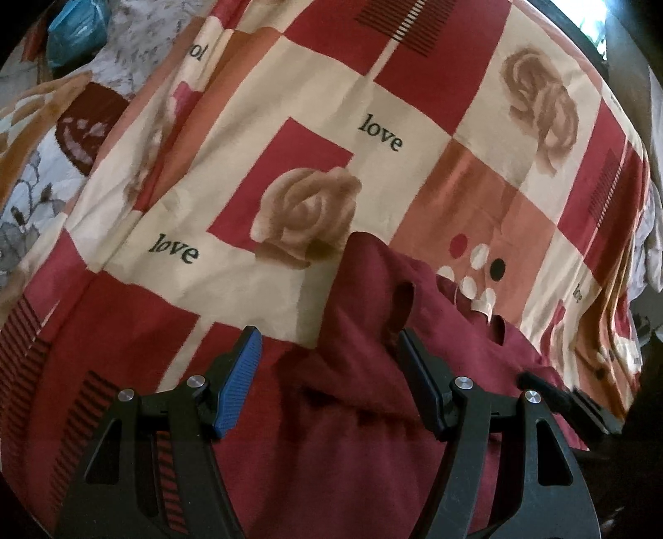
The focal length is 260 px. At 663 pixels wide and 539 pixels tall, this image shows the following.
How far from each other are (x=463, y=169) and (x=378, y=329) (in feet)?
0.798

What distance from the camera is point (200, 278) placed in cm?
19.5

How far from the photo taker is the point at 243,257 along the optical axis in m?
0.228

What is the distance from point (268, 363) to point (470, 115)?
36.1cm

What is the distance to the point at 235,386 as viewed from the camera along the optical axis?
82 mm

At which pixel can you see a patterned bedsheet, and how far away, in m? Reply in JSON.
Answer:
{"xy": [290, 137], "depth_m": 0.250}

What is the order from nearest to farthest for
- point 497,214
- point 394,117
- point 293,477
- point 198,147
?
point 293,477, point 198,147, point 394,117, point 497,214

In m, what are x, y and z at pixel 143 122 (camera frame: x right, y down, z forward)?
(-0.222, -0.178, 0.206)

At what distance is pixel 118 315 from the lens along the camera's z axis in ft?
0.469

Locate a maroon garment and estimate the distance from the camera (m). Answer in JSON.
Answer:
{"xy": [373, 415], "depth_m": 0.154}

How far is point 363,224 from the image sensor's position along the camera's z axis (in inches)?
11.45

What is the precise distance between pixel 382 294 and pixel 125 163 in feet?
1.016

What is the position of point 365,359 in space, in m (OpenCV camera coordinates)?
(0.024, 0.058, 0.161)

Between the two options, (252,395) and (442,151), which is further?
(442,151)

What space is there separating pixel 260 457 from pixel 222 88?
1.139 ft

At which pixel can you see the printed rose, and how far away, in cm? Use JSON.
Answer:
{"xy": [307, 216], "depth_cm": 26.7}

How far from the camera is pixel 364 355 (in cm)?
16.2

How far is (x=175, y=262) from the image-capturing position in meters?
0.189

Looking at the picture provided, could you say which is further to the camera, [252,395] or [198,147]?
[198,147]

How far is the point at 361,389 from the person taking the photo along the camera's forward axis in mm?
148
